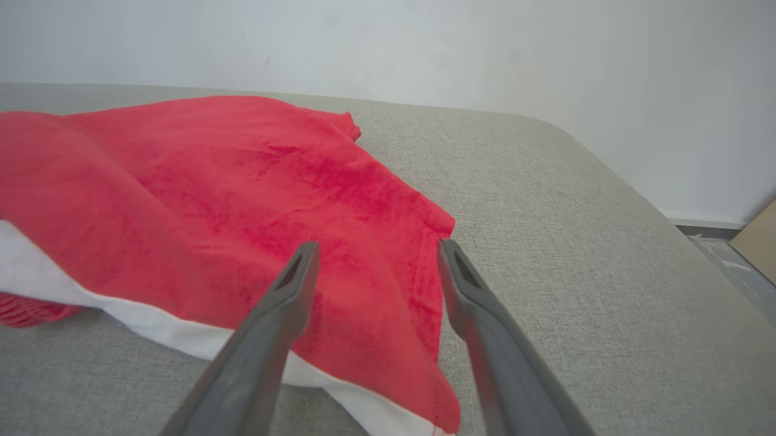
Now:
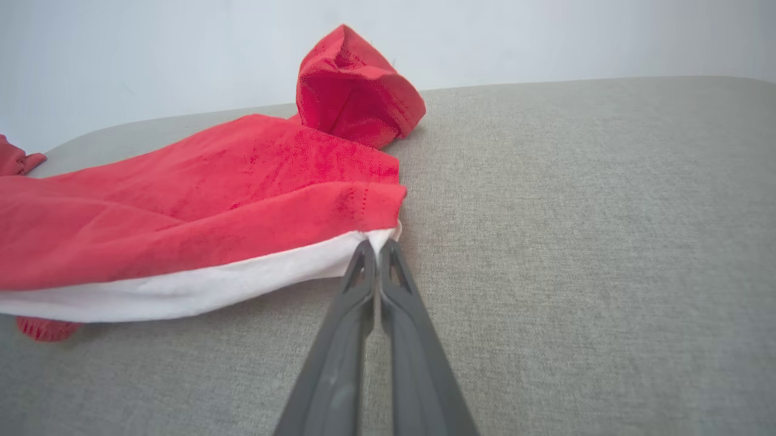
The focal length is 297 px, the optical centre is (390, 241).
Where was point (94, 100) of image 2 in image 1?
out of view
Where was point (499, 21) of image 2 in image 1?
[364, 42]
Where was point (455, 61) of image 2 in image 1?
[326, 70]
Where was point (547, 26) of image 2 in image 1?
[404, 55]
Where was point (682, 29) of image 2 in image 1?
[507, 76]
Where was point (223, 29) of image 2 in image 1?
out of view
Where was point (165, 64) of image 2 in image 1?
out of view
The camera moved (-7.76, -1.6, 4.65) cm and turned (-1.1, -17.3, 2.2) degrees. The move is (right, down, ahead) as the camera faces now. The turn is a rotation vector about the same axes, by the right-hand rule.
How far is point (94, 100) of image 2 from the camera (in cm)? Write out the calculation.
Same point in image 1: out of view, so can't triangulate
Estimated depth ≈ 65.1 cm
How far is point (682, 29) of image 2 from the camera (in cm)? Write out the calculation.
Same point in image 1: (507, 76)
Lens distortion: too large to triangulate
Estimated depth ≈ 42.4 cm
